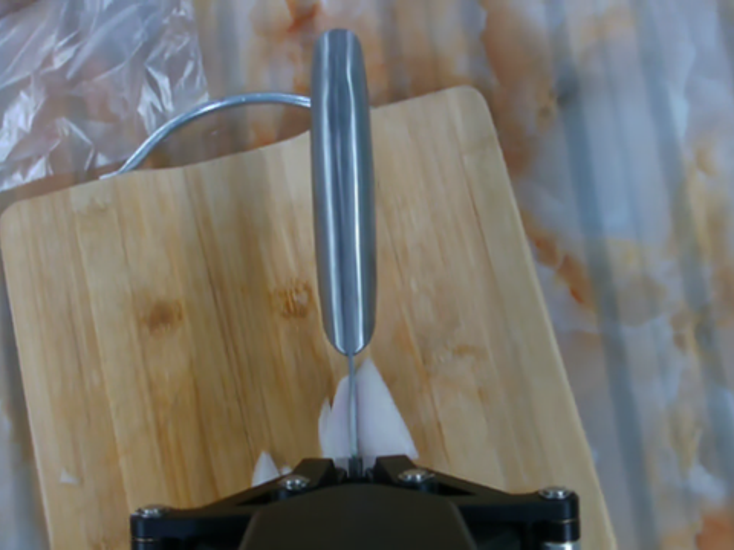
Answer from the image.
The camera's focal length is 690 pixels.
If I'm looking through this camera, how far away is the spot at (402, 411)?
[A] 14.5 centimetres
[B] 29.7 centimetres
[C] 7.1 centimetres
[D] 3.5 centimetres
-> B
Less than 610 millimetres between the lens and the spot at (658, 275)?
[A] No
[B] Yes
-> B
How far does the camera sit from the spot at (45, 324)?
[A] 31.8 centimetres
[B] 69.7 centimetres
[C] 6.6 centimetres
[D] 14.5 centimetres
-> A
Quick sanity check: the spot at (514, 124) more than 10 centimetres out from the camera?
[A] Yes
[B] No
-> A
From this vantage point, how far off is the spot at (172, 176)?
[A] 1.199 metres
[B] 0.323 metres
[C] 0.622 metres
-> B
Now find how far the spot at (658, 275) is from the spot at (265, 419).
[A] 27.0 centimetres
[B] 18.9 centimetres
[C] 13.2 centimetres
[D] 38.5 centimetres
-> B
